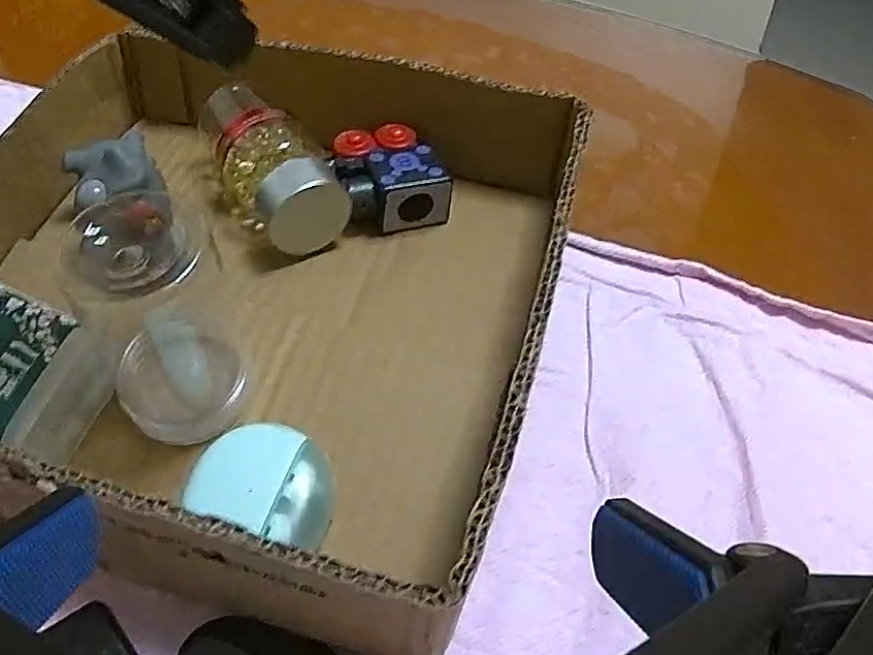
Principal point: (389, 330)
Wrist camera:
(1) Tell me the coordinates of the small jar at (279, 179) in the camera's frame of reference, where the axes are x right, y down, z forward, in metres.
Solution: (-0.031, -0.061, 0.323)
